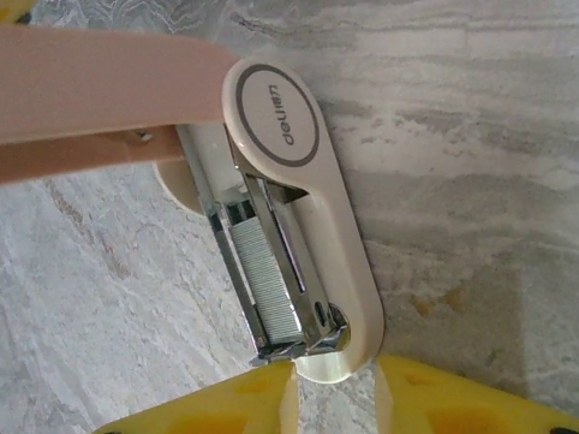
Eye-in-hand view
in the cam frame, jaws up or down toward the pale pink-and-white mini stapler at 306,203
Up.
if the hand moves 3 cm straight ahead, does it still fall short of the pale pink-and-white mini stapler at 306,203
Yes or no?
No.
